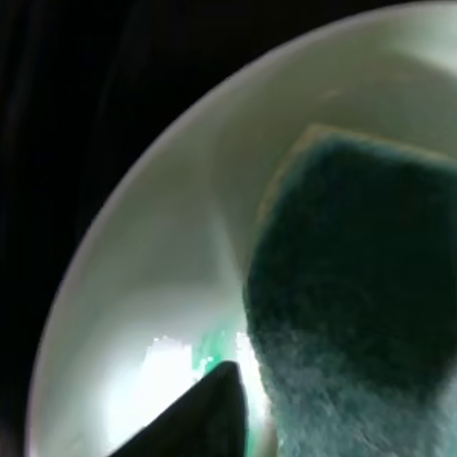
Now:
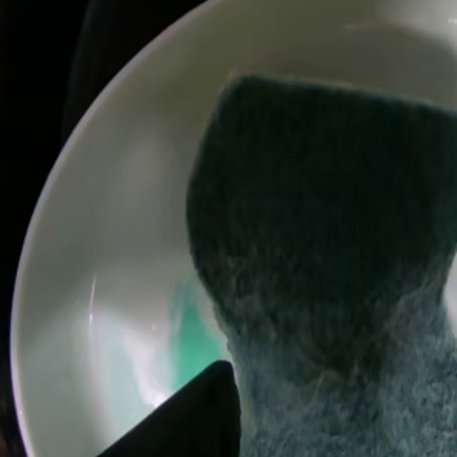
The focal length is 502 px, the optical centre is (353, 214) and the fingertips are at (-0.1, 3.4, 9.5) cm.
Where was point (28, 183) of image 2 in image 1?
[56, 232]
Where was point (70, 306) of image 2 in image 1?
[93, 357]
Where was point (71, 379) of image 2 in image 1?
[85, 442]
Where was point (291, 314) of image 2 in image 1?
[356, 395]
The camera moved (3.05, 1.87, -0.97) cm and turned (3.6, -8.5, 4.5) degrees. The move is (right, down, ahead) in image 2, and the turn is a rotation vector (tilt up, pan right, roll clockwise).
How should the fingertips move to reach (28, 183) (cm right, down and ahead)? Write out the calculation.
Match in image 1: (56, 232)
Lens distortion: small
Without the rotation = (56, 232) rotated by (-3.6, 8.5, -4.5) degrees = (151, 280)
Disparity in x = 151 - 28 = 123 px
Pixels from centre = 151 - 353 = -202 px
Depth = (focal length * move right - pixels from centre * move ahead) / disparity = (502 * 3.05 - (-202) * (-0.97)) / 123 = (1531.1 - 195.94) / 123 = 1335.16 / 123 = 10.9 cm
Right of the camera = (x - centre x) * depth / focal length = (28 - 353) * 10.9 / 502 = -7.1 cm
Down from the camera = (y - centre y) * depth / focal length = (183 - 214) * 10.9 / 502 = -0.7 cm
Offset = (right, down, depth) - fingertips = (-7.1, -0.7, 10.9) - (-0.1, 3.4, 9.5) = (-7.0, -4.1, 1.4) cm
Is that point where the fingertips would close? no
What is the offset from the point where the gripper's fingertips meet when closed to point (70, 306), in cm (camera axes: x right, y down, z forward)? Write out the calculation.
Match in image 1: (93, 357)
Lens distortion: small
Without the rotation = (93, 357) rotated by (-3.6, 8.5, -4.5) degrees = (189, 398)
Disparity in x = 189 - 70 = 119 px
Pixels from centre = 189 - 353 = -164 px
Depth = (focal length * move right - pixels from centre * move ahead) / disparity = (502 * 3.05 - (-164) * (-0.97)) / 119 = (1531.1 - 159.08) / 119 = 1372.02 / 119 = 11.5 cm
Right of the camera = (x - centre x) * depth / focal length = (70 - 353) * 11.5 / 502 = -6.5 cm
Down from the camera = (y - centre y) * depth / focal length = (306 - 214) * 11.5 / 502 = 2.1 cm
Offset = (right, down, depth) - fingertips = (-6.5, 2.1, 11.5) - (-0.1, 3.4, 9.5) = (-6.4, -1.3, 2.0) cm
Is that point where the fingertips would close? no
